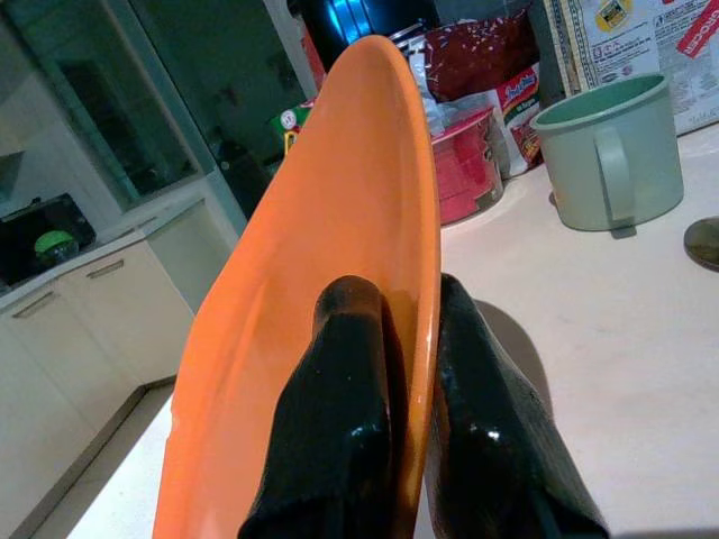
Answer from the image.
Work out how far the point at [223, 385] is from the camera's viewpoint. In centimeters, please. 24.0 cm
How far away from the viewer does the point at [697, 478] sit (centimeters)? 13.9 cm
how far away is the point at [638, 364] from the point at [567, 399]
In centimeters, please. 3.3 cm
The point at [549, 26] is how far from the point at [223, 385] (centimeters)? 42.2 cm
What is the distance between the point at [549, 93] and the point at [697, 478], measured point to point (centimeters)? 41.6 cm
